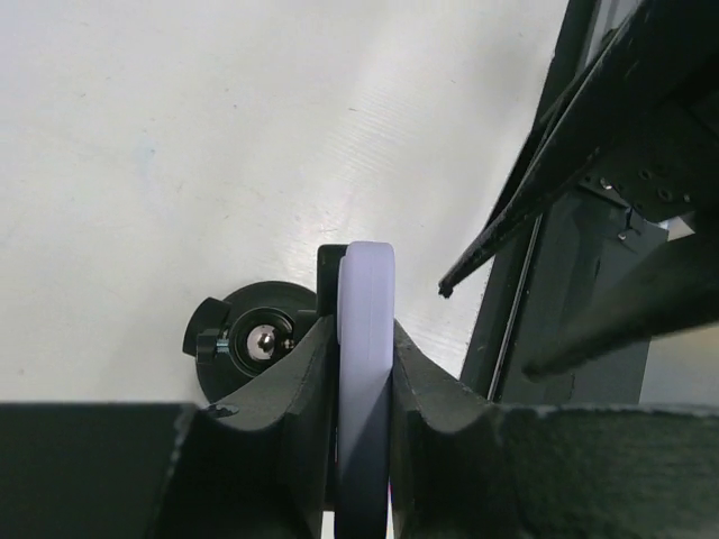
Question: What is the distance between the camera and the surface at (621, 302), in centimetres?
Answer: about 14.8 cm

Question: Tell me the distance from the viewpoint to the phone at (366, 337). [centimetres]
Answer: about 10.5 cm

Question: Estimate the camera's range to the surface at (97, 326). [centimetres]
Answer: about 31.5 cm

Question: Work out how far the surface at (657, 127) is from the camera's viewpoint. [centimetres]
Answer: about 14.4 cm

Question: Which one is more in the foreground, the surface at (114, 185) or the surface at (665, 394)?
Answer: the surface at (114, 185)

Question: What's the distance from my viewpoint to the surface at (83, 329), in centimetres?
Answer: about 31.3 cm

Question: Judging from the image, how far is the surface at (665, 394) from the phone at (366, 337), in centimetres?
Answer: about 42.0 cm

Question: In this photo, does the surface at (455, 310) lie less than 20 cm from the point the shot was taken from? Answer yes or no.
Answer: no

